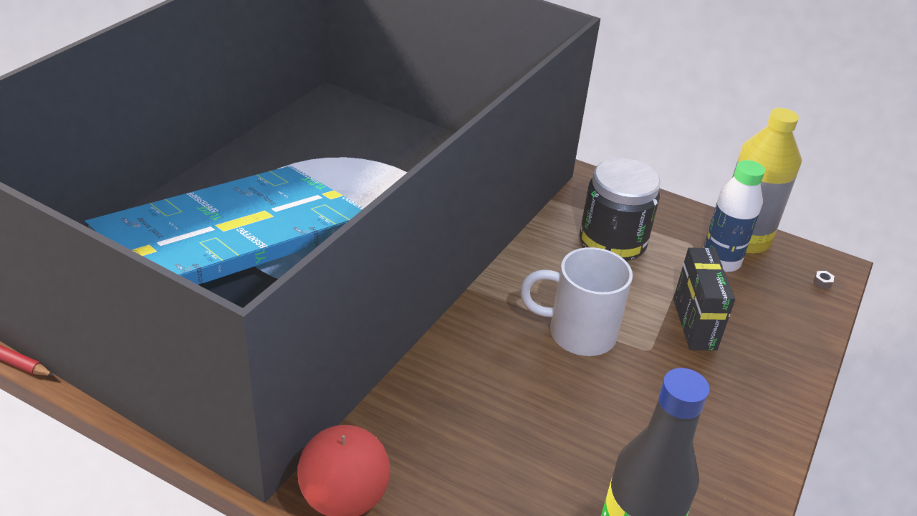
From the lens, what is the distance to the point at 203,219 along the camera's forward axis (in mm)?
984

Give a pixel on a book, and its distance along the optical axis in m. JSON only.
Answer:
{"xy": [231, 223], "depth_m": 0.976}

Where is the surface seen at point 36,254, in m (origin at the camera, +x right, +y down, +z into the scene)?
(-0.350, -0.003, 0.770)

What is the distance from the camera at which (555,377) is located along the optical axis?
36.46 inches

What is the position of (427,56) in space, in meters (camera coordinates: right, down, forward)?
(-0.041, -0.263, 1.210)

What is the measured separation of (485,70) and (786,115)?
36.9 cm

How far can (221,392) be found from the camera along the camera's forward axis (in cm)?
72.7

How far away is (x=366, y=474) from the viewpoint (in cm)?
74.9

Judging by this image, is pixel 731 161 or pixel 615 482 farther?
pixel 731 161

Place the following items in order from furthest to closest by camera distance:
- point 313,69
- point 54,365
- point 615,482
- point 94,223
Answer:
point 313,69
point 94,223
point 54,365
point 615,482

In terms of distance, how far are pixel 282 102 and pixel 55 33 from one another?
7.593ft

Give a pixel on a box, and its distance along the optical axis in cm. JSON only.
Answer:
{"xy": [703, 299], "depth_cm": 92.7}

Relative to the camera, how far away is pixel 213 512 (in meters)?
1.789

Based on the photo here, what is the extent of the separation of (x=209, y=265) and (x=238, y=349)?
0.789 ft

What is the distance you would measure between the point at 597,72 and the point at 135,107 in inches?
94.93

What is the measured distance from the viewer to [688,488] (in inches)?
25.68

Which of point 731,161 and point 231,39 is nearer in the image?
point 231,39

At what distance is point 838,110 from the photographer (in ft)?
10.329

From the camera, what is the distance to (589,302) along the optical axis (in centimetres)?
90.4
